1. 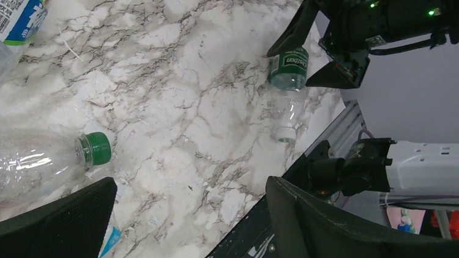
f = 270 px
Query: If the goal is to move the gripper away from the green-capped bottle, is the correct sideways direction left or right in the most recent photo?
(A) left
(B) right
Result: B
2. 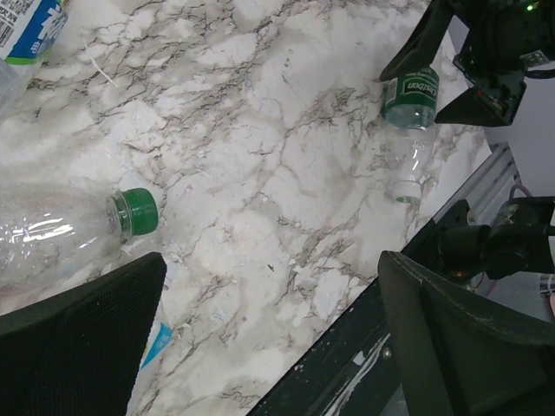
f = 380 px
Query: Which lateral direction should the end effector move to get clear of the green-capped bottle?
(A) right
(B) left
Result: A
